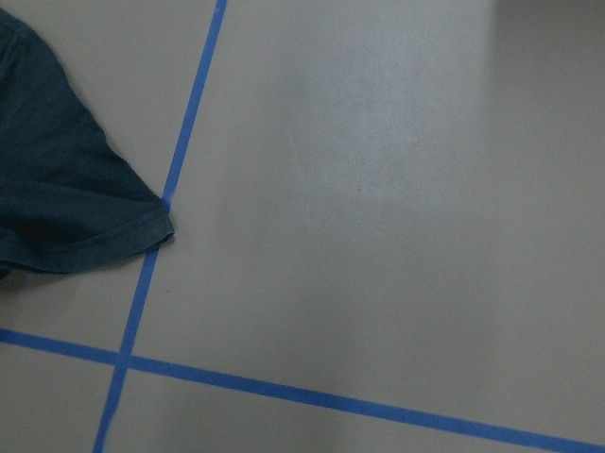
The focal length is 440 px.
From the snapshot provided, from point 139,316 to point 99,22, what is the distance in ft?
0.919

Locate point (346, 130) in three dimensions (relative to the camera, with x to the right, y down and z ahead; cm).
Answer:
(3.7, -8.1, 37.4)

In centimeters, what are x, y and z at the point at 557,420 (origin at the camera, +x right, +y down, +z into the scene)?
(18.2, 14.1, 31.3)

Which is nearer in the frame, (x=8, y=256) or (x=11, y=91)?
(x=8, y=256)

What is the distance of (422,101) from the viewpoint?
378 millimetres

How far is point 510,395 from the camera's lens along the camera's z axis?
12.52 inches

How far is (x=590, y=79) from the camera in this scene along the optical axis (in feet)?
1.234

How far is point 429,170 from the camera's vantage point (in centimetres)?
36.2

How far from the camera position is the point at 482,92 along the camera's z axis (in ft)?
1.239

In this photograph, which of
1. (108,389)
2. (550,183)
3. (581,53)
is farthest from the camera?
(581,53)

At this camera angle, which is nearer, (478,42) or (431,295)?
(431,295)

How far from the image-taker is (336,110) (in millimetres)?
379

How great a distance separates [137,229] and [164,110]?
0.111 meters

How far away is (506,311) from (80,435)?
332 mm

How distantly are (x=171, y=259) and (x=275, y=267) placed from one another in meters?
0.085

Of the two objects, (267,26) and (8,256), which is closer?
(8,256)

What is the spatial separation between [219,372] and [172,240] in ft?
0.367

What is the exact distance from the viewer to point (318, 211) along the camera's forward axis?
1.173 ft

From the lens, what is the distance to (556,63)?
0.381 metres

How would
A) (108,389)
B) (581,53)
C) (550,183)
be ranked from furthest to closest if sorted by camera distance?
1. (581,53)
2. (550,183)
3. (108,389)

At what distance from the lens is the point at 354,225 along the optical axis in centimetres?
35.3

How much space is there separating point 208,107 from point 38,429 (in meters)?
0.288

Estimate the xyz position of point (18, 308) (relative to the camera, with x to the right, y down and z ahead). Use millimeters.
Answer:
(-229, 67, 349)
